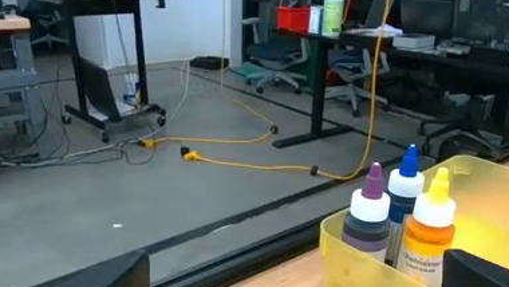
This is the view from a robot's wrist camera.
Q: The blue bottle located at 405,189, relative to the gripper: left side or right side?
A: right
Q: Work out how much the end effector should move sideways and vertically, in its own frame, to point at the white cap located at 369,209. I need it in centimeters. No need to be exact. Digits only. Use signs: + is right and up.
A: (7, -6)
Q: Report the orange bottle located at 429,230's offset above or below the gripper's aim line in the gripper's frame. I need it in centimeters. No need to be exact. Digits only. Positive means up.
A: -7
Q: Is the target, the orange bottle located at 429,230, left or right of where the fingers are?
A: right
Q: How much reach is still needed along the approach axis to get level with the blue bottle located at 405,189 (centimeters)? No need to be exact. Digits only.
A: 23
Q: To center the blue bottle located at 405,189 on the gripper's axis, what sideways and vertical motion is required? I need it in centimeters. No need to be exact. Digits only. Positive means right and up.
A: (11, -6)
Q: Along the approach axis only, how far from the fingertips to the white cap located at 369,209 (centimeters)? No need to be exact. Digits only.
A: 19
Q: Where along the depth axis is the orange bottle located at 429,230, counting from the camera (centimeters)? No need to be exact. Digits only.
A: 30
